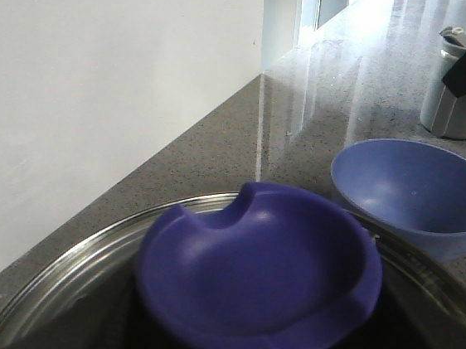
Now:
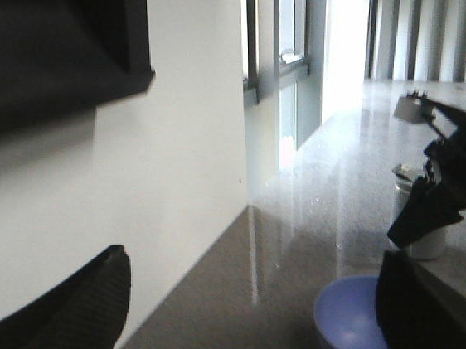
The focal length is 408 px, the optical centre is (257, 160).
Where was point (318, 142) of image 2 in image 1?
[345, 20]
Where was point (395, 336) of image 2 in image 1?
on the gripper
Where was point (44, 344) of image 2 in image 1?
on the gripper
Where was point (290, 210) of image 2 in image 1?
[308, 82]
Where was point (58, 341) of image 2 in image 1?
on the gripper
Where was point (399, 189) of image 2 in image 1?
[446, 54]
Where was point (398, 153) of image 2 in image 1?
[433, 34]
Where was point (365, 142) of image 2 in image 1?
[398, 24]
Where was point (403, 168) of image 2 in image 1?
[454, 31]
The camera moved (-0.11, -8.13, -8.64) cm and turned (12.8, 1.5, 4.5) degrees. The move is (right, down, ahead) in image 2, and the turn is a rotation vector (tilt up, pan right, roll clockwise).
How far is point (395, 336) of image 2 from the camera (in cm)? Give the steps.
Same point in image 1: it moves with the camera, so can't triangulate
Depth ≈ 10.0 cm
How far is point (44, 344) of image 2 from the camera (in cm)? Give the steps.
Same point in image 1: it moves with the camera, so can't triangulate
Depth ≈ 6.6 cm
